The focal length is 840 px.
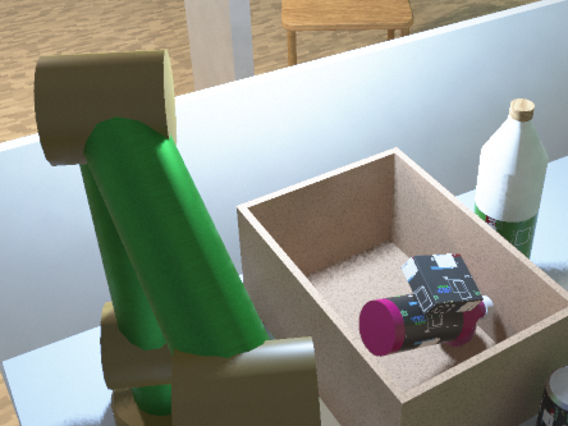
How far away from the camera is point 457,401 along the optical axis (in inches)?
36.47

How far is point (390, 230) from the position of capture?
1.306m

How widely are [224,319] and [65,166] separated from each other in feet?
2.083

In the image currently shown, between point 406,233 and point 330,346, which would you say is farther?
point 406,233

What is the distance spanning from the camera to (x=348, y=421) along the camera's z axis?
102.7 centimetres

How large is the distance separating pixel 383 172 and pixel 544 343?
37.1 centimetres

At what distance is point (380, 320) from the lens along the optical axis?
0.998 metres

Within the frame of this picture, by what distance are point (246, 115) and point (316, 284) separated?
0.291m

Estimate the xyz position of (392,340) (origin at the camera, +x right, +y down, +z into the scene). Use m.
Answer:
(0.126, 0.149, 0.984)

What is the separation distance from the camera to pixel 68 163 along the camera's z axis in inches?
31.01

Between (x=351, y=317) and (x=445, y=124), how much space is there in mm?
512

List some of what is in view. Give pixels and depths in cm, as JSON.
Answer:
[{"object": "bottle", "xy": [411, 325], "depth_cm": 99.2}]

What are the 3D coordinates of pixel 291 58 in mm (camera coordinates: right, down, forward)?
(24, -520, 2829)

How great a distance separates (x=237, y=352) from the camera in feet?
2.209

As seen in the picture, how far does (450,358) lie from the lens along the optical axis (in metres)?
1.126

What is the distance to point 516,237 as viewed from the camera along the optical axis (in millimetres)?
1123
